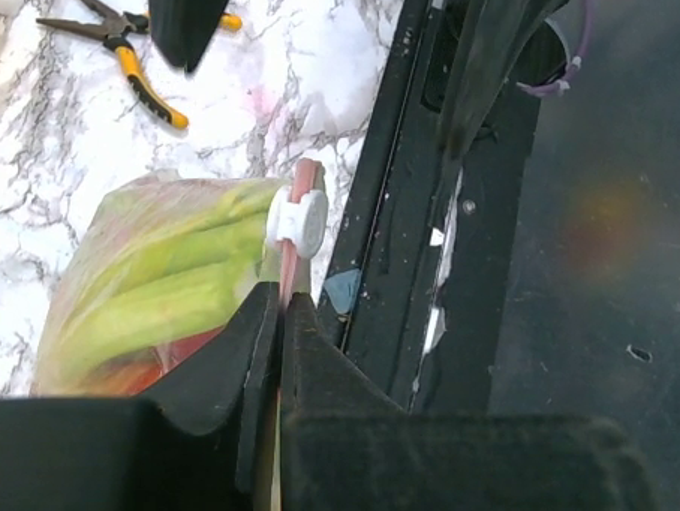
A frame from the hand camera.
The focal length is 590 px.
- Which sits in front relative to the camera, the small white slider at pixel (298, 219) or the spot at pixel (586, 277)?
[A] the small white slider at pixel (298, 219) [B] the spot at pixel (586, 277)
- [A]
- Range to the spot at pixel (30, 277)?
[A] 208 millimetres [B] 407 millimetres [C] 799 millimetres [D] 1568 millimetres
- [B]
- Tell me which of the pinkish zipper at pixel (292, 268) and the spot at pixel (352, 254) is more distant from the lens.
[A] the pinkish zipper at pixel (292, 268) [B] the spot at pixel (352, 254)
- [B]
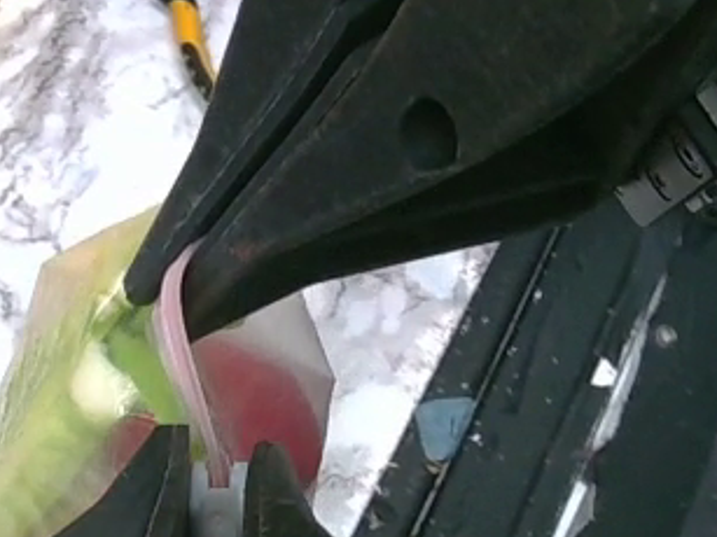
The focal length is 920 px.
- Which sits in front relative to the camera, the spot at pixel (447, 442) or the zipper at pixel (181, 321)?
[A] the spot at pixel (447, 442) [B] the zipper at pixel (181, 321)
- [B]
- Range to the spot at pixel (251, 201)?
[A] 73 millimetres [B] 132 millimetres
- [B]
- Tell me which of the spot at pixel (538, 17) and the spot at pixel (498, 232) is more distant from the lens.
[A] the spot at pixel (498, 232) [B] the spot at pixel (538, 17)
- [A]
